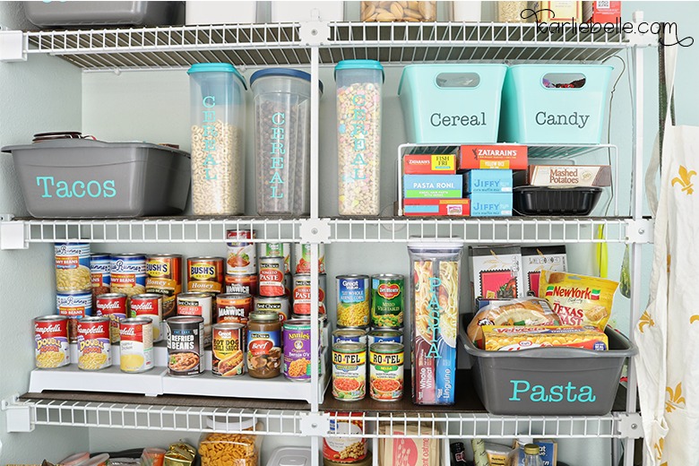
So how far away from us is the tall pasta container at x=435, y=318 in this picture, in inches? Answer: roughly 58.3 inches
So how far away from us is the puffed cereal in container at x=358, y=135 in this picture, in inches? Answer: roughly 58.9 inches
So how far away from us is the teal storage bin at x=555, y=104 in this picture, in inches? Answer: roughly 58.1 inches
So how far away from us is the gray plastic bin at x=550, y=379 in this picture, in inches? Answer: roughly 56.4 inches
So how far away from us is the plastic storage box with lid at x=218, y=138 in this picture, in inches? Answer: roughly 60.6 inches
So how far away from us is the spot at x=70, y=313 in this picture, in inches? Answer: roughly 64.5 inches
